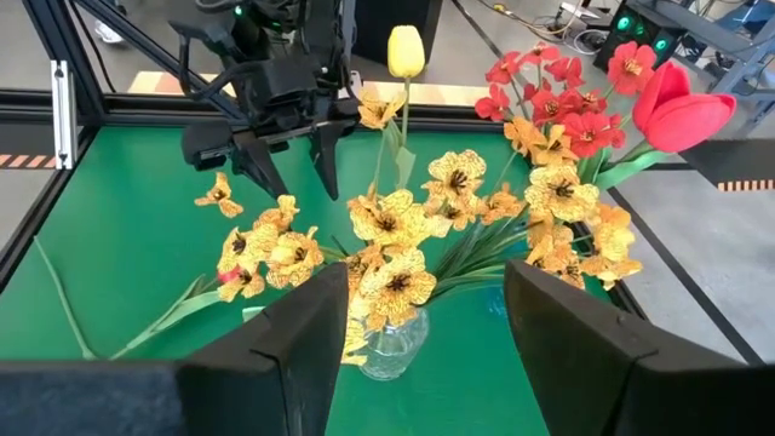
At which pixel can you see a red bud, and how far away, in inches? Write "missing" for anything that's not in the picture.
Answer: (x=681, y=107), 9.4 in
